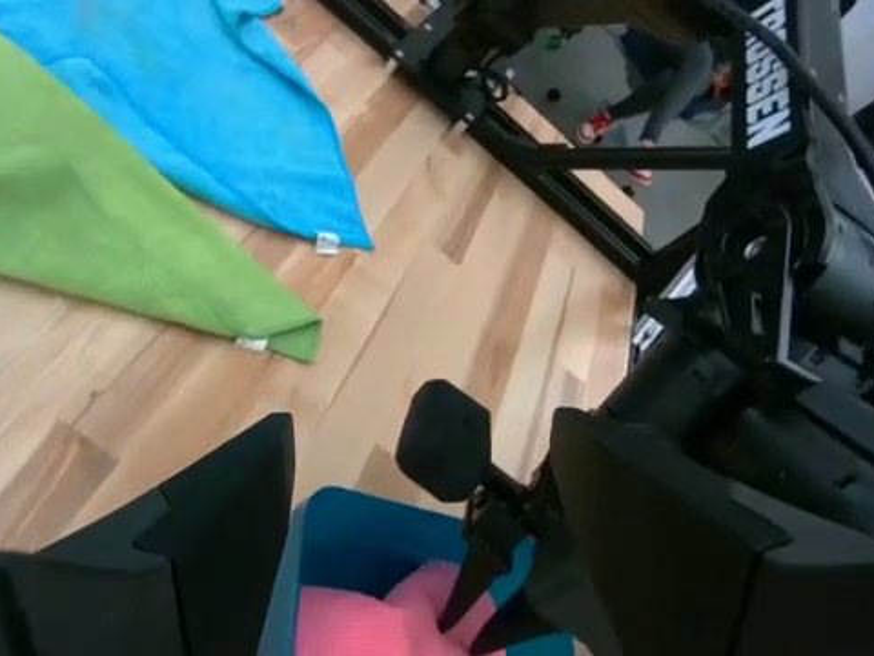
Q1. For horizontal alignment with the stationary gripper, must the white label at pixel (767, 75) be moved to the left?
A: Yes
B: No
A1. A

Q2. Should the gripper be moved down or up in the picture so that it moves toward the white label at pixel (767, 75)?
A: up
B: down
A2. A

